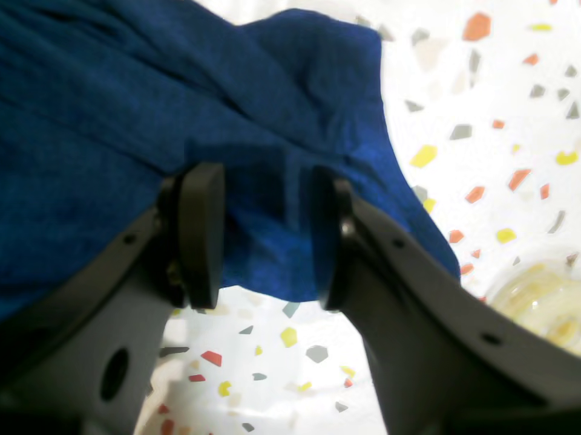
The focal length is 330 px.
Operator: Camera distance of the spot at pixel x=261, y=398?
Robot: That's 21.4 centimeters.
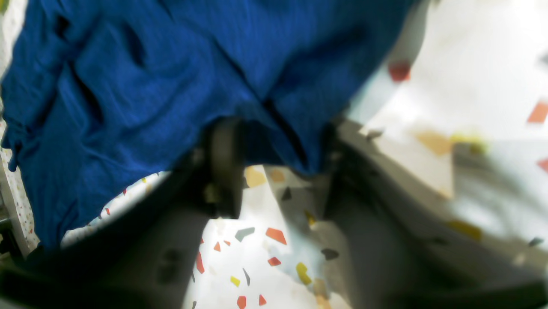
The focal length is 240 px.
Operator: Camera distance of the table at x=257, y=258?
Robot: That's 14.9 centimeters.
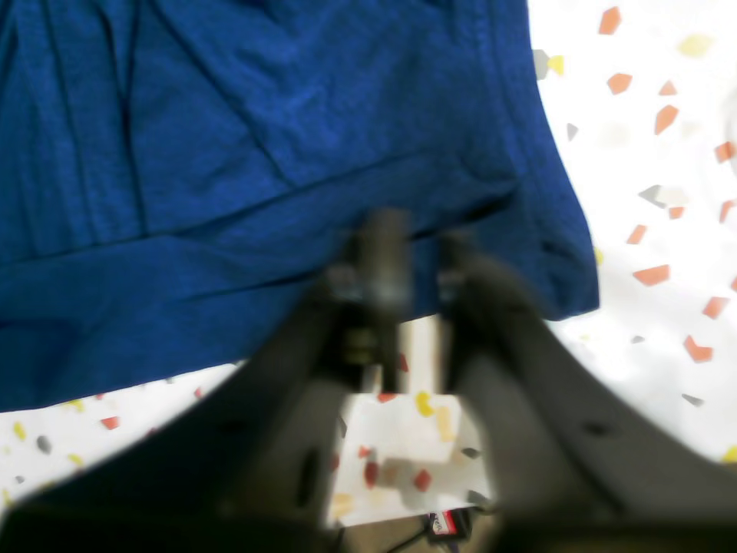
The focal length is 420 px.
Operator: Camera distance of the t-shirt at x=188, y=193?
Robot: That's 23.9 centimeters.
